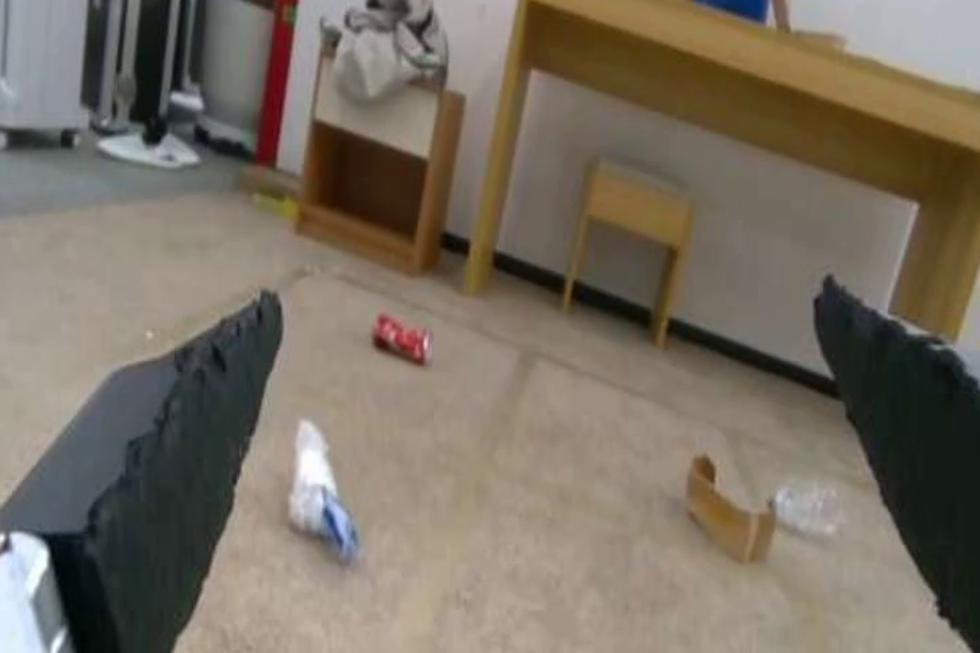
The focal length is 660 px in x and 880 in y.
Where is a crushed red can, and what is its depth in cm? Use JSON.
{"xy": [392, 335], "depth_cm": 142.2}
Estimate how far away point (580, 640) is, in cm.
81.4
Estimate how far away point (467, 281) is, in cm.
204.6
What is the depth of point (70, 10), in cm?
200.3
